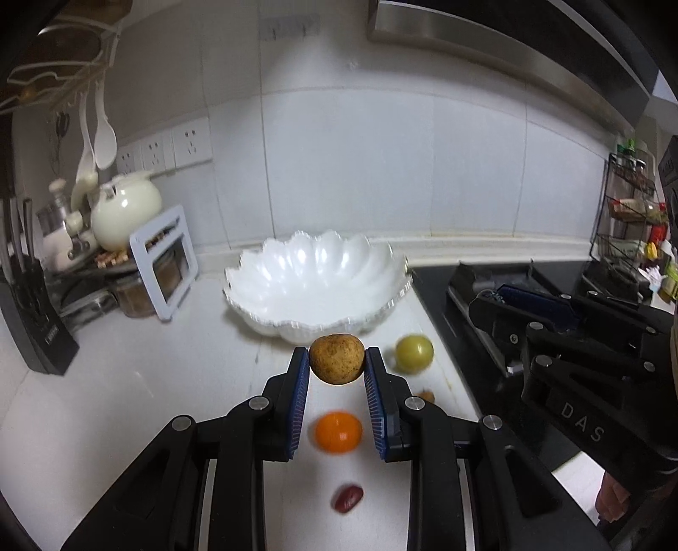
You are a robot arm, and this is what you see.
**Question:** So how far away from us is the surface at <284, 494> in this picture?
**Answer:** 17.8cm.

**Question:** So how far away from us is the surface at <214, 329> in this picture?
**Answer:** 37.7cm.

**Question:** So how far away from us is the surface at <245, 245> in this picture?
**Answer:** 53.2cm.

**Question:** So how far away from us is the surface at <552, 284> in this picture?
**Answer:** 35.3cm.

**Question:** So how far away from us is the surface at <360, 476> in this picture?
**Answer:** 19.4cm.

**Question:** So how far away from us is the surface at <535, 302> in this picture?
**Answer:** 11.8cm.

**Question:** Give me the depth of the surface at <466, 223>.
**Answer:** 53.8cm.

